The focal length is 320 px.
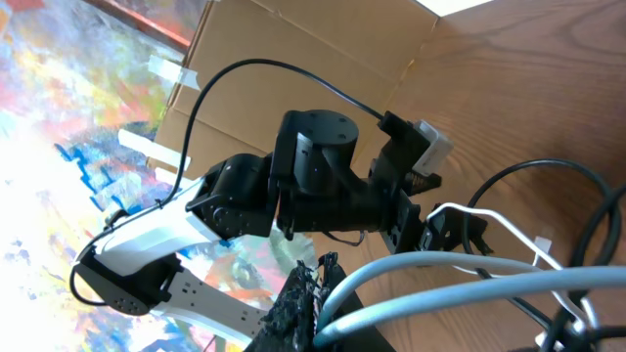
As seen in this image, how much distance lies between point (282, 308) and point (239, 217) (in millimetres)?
242

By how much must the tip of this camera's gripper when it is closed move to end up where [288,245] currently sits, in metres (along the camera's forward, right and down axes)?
(1.082, -0.081, 0.230)

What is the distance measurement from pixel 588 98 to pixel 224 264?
1.12 metres

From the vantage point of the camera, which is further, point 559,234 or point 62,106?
point 62,106

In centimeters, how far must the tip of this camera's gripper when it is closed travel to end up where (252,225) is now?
22.2

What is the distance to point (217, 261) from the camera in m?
1.18

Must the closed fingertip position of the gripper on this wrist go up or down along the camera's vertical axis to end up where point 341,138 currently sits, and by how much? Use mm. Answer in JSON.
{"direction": "up", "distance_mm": 65}

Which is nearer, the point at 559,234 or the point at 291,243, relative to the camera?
the point at 559,234

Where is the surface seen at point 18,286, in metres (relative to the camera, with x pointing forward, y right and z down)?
(1.132, -1.051, 0.402)

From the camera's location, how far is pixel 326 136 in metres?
0.27

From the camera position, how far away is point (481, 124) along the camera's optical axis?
535 millimetres

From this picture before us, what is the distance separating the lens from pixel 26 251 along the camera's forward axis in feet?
3.59

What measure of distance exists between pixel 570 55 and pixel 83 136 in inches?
46.93

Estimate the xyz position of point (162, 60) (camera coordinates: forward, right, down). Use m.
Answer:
(0.908, -0.424, -0.329)

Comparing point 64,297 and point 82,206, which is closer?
point 82,206

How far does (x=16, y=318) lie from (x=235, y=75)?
4.004ft

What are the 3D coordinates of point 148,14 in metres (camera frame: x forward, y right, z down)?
(0.866, -0.446, -0.441)

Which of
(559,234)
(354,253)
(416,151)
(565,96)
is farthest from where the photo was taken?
(354,253)

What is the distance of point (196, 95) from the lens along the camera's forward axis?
0.95 meters

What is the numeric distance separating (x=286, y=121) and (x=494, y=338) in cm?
33.3

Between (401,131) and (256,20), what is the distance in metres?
0.73

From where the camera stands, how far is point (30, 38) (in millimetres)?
860

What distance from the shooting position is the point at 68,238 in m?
1.09

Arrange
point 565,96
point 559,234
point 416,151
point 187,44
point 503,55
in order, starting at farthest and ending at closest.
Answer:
point 187,44 → point 503,55 → point 565,96 → point 559,234 → point 416,151

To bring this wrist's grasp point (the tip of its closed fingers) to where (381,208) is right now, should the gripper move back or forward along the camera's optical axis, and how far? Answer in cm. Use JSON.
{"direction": "forward", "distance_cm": 23.0}

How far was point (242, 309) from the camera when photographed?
51.2 centimetres

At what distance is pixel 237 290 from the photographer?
1227 millimetres
